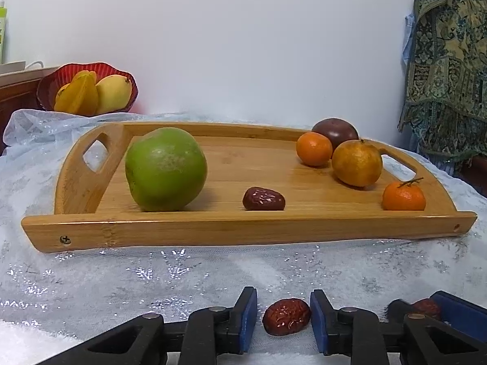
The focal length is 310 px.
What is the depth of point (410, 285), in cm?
19.9
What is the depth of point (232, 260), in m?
0.185
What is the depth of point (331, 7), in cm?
61.6
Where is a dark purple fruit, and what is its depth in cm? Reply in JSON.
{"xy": [334, 128], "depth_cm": 36.6}
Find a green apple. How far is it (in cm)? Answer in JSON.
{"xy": [165, 169], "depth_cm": 17.2}
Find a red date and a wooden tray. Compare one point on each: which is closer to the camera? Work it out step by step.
Red date: at (285, 316), depth ≈ 13.8 cm
Wooden tray: at (245, 226), depth ≈ 18.5 cm
Comparison: 13.8 < 18.5
Closer: red date
